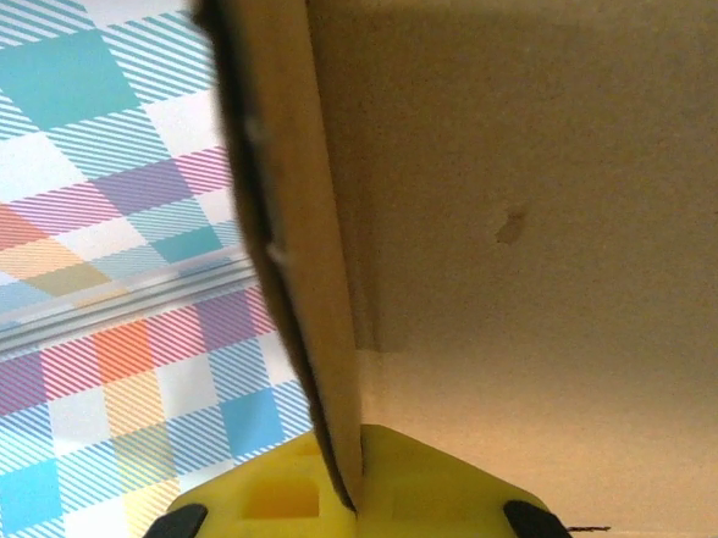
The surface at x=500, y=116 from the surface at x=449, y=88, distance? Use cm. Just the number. 1.0
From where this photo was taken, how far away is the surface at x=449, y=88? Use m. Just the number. 0.072
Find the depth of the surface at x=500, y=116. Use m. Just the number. 0.076
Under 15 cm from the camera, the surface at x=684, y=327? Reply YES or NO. YES
